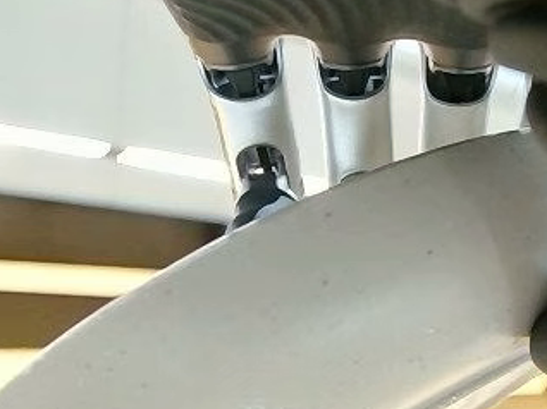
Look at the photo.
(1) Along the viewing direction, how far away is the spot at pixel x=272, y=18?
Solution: approx. 10.7 centimeters
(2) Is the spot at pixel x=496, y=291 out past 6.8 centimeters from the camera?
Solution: yes
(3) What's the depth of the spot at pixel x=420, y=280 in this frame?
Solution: approx. 9.3 centimeters
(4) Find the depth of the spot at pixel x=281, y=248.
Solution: approx. 9.3 centimeters
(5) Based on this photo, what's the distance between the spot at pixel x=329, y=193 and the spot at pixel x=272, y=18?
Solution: approx. 3.4 centimeters
